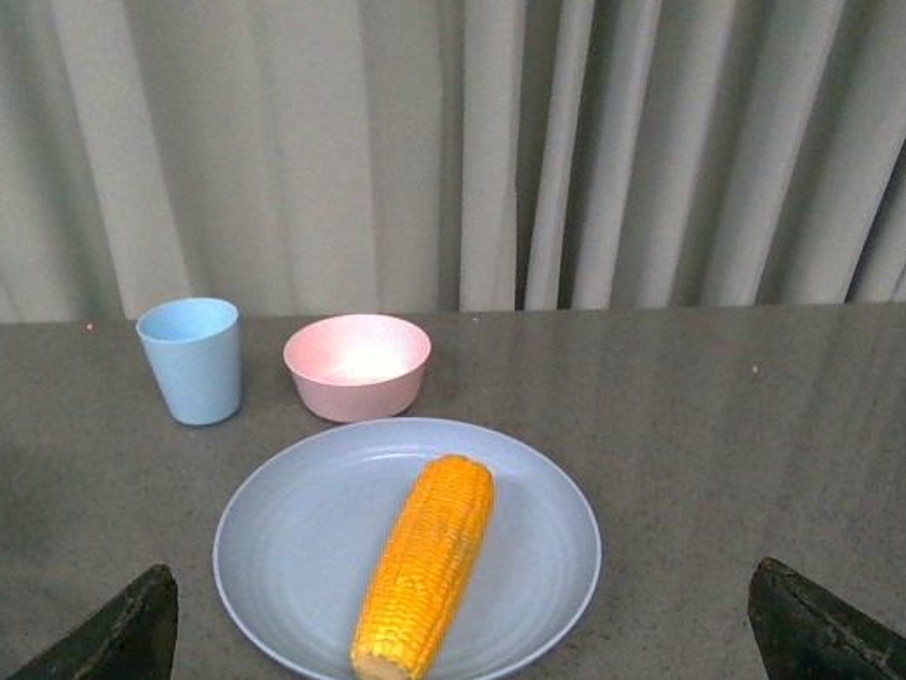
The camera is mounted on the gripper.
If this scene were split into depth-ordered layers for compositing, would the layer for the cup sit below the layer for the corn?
yes
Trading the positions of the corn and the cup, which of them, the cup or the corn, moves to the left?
the corn
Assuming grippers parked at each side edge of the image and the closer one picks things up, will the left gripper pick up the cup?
yes
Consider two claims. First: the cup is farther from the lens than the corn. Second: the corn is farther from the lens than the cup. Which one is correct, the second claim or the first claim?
the first claim
